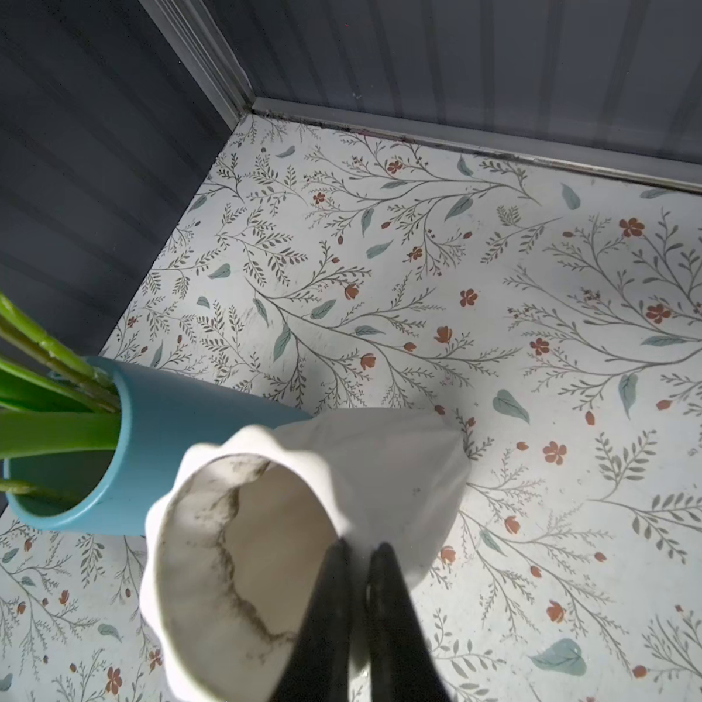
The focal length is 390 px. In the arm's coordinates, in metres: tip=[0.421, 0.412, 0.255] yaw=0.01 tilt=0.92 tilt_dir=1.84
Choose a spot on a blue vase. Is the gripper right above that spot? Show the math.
Blue vase: at (178, 410)
Spot straight below the gripper: (358, 566)
Error right in the picture ~ -0.105 m
Error up in the picture ~ 0.056 m
Picture right, in the arm's axes = (cos(yaw), sin(yaw)) = (cos(0.01), sin(0.01)) = (1.000, 0.010)
Picture up, in the arm's axes = (-sin(yaw), cos(yaw)) = (-0.010, 1.000)
Move = error right * picture right + error up * picture up = -0.105 * (1.000, 0.010) + 0.056 * (-0.010, 1.000) = (-0.106, 0.055) m
Goal = tip + move = (0.421, 0.412) + (-0.106, 0.055) = (0.315, 0.467) m
Distance to move = sqrt((-0.106)**2 + 0.055**2) = 0.119 m
Lined up (within 0.02 m)? 0.119 >= 0.02, so no
